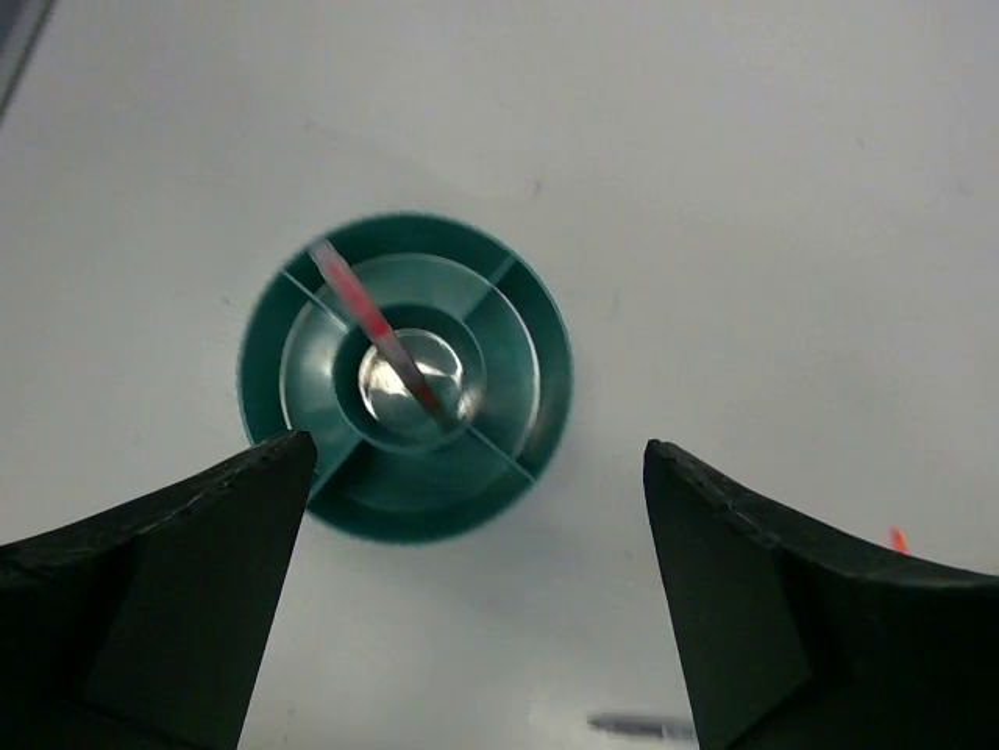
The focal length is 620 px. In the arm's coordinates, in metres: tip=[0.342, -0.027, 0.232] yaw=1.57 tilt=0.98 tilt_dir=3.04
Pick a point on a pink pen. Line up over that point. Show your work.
Pink pen: at (331, 264)
Going straight down, the gripper lands at: (446, 442)
Offset right in the image ≈ -0.043 m
Offset up in the image ≈ 0.060 m
Image right, in the arm's axes = (cos(yaw), sin(yaw)) = (cos(1.57), sin(1.57)) = (0.001, 1.000)
Image up, in the arm's axes = (-sin(yaw), cos(yaw)) = (-1.000, 0.001)
Move = offset right * image right + offset up * image up = -0.043 * (0.001, 1.000) + 0.060 * (-1.000, 0.001) = (-0.060, -0.043) m
New position = tip + move = (0.342, -0.027) + (-0.060, -0.043) = (0.282, -0.070) m
Distance to move = sqrt((-0.060)^2 + (-0.043)^2) = 0.074 m
Lined up before moving (within 0.02 m)? 0.074 >= 0.02, so no
